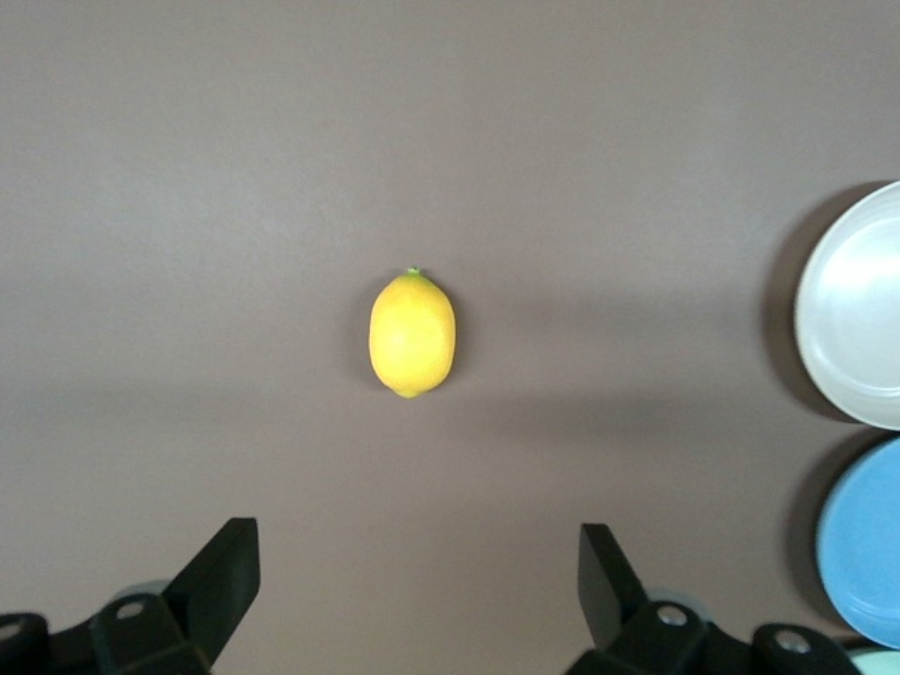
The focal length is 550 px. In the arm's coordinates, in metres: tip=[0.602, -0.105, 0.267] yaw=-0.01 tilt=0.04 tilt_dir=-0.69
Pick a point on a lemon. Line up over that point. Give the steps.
Lemon: at (412, 335)
Going straight down, the gripper lands at: (429, 393)
Offset right in the image: about -0.009 m
Offset up in the image: about 0.044 m
Image right, in the arm's axes = (cos(yaw), sin(yaw)) = (cos(-0.01), sin(-0.01)) = (1.000, -0.010)
Image up, in the arm's axes = (-sin(yaw), cos(yaw)) = (0.010, 1.000)
Move = offset right * image right + offset up * image up = -0.009 * (1.000, -0.010) + 0.044 * (0.010, 1.000) = (-0.009, 0.044) m
Goal = tip + move = (0.602, -0.105) + (-0.009, 0.044) = (0.593, -0.061) m
Length of the move = sqrt((-0.009)^2 + 0.044^2) = 0.045 m
Lined up to begin with (within 0.02 m)? 0.045 >= 0.02, so no
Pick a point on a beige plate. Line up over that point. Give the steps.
Beige plate: at (852, 305)
Going straight down, the gripper lands at: (429, 393)
Offset right in the image: about 0.337 m
Offset up in the image: about 0.053 m
Image right, in the arm's axes = (cos(yaw), sin(yaw)) = (cos(-0.01), sin(-0.01)) = (1.000, -0.010)
Image up, in the arm's axes = (-sin(yaw), cos(yaw)) = (0.010, 1.000)
Move = offset right * image right + offset up * image up = 0.337 * (1.000, -0.010) + 0.053 * (0.010, 1.000) = (0.338, 0.050) m
Goal = tip + move = (0.602, -0.105) + (0.338, 0.050) = (0.940, -0.055) m
Length of the move = sqrt(0.338^2 + 0.050^2) = 0.342 m
Lined up to begin with (within 0.02 m)? 0.342 >= 0.02, so no
